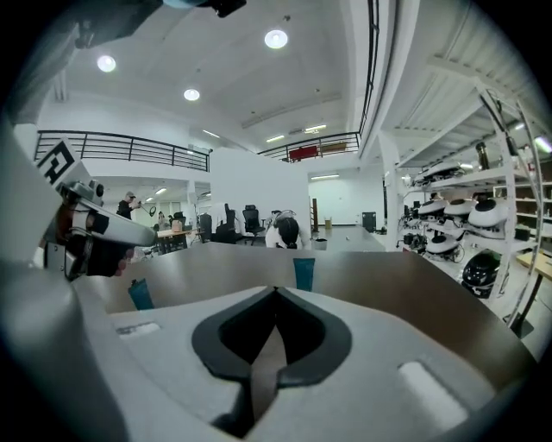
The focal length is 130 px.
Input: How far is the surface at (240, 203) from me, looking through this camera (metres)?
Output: 4.27
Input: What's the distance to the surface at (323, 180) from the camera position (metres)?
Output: 5.21
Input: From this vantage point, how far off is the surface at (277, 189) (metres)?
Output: 3.79
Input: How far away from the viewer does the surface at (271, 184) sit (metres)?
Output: 3.82
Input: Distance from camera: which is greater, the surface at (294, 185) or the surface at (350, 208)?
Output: surface at (350, 208)
